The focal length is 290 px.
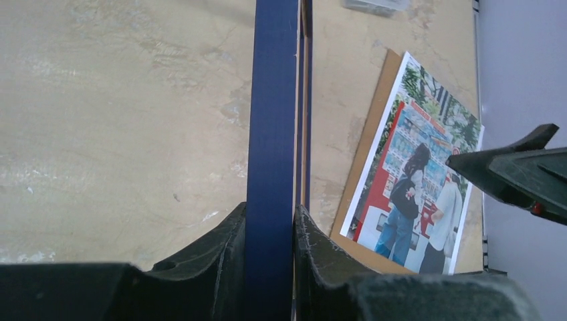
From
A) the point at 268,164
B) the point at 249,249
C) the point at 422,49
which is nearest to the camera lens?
the point at 249,249

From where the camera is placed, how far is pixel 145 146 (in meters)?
0.356

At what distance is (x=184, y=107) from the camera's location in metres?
0.382

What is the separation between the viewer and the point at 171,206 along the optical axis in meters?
0.364

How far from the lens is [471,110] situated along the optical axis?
681 millimetres

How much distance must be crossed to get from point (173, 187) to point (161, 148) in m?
0.052

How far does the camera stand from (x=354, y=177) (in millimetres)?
497

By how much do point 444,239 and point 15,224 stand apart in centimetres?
67.7

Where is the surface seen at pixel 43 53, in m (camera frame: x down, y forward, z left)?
(-0.123, 0.318, 0.274)

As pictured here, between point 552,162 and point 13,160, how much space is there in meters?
0.506

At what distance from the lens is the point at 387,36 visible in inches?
22.54

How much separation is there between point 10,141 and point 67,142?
0.048 metres

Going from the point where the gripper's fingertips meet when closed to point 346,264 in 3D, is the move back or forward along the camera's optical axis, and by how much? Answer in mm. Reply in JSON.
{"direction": "back", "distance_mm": 76}

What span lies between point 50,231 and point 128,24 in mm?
260

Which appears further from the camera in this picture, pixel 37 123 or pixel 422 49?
pixel 422 49

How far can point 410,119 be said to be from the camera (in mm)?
570

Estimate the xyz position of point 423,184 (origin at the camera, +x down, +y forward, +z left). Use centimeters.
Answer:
(4.4, 57.4, -27.2)

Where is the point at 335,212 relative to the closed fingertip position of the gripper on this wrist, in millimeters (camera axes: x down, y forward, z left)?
(58, 329, -88)

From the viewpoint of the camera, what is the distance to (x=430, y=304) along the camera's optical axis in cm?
3.1

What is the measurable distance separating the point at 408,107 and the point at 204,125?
1.311ft

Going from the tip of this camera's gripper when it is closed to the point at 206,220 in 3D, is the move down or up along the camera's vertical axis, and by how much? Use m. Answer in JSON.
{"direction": "down", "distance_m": 0.052}

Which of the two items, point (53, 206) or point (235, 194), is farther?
point (235, 194)

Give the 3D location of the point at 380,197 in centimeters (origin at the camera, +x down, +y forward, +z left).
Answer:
(6.2, 51.9, -16.8)

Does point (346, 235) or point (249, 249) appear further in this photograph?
point (346, 235)

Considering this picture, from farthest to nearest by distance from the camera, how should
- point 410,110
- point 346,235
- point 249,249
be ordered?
point 410,110
point 346,235
point 249,249

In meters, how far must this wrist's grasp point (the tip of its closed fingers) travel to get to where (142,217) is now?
0.265

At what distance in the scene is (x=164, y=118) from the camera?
0.369 m
